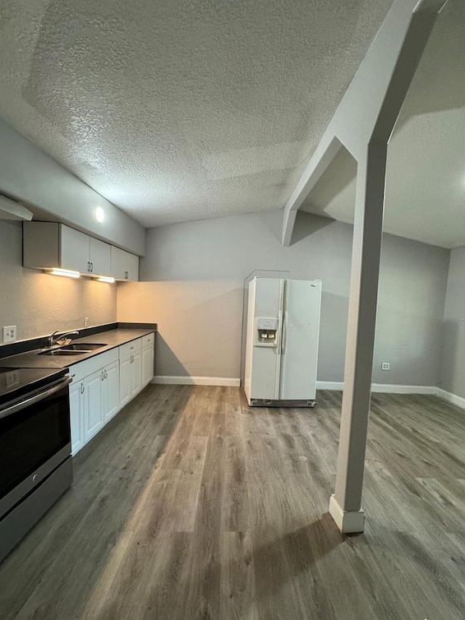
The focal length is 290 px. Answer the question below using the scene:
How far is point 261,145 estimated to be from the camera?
99.2 inches

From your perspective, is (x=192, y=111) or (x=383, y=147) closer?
(x=383, y=147)

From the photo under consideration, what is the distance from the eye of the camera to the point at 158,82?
169cm

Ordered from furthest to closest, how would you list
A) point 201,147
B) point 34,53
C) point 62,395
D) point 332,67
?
point 201,147 → point 62,395 → point 332,67 → point 34,53

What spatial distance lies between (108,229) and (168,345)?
2.11 metres

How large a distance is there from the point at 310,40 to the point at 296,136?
928 mm

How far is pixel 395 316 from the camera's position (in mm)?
4703

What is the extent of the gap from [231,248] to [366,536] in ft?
13.0

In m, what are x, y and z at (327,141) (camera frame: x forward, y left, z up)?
(2.29, -0.74, 1.30)

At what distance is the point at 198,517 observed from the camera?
1.87m

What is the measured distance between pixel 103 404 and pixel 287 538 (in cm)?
208

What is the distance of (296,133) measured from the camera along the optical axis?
7.83ft

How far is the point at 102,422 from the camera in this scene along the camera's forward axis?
2941mm

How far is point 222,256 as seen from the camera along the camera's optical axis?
4.78 metres

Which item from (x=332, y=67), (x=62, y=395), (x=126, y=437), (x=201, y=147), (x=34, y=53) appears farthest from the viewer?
(x=126, y=437)

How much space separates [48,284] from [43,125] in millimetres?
1507

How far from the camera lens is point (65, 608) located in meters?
1.30

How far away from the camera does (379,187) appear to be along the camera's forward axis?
5.53 ft

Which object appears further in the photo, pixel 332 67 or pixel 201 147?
pixel 201 147

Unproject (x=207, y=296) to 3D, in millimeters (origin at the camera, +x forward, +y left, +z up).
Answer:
(4800, 403, 208)

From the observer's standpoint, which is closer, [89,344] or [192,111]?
[192,111]

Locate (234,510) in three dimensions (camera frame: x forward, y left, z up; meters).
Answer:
(1.95, -0.02, -1.36)

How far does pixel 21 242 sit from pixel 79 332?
50.9 inches
